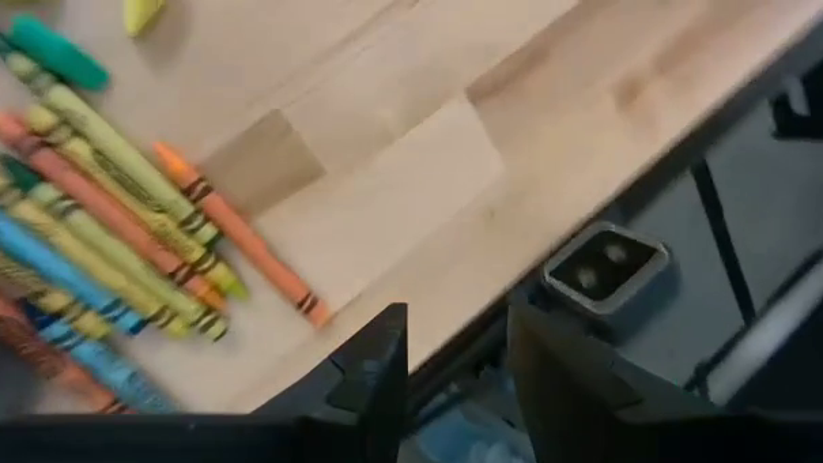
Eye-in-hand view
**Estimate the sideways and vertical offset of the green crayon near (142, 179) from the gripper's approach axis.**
Go 108 millimeters to the left and 26 millimeters up.

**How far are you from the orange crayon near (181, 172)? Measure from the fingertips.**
About 116 millimeters straight-line.

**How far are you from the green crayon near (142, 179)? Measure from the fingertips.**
About 124 millimeters straight-line.

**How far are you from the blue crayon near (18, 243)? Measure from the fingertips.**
About 148 millimeters straight-line.

